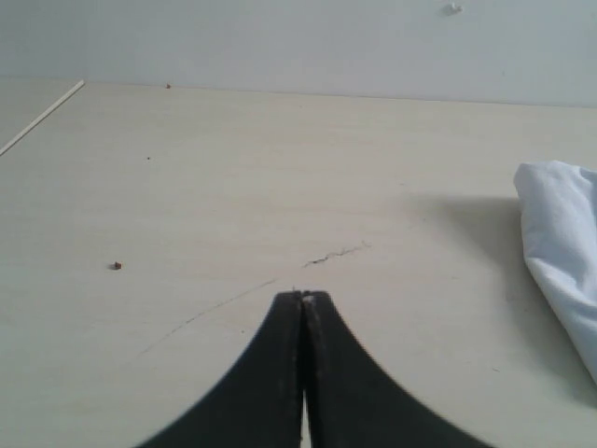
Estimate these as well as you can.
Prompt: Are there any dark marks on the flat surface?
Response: Yes, there are a few dark streaks and small specks on it.

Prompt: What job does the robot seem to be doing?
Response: It may be about to handle the whitish cloth, but no clear action is visible yet.

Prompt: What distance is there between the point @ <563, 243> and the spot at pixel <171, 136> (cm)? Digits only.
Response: 42.4

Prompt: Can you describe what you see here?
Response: A mostly bare, pale wooden-looking surface with dark marks and specks on it, a piece of whitish fabric at the right edge, and a dark gripper at the bottom.

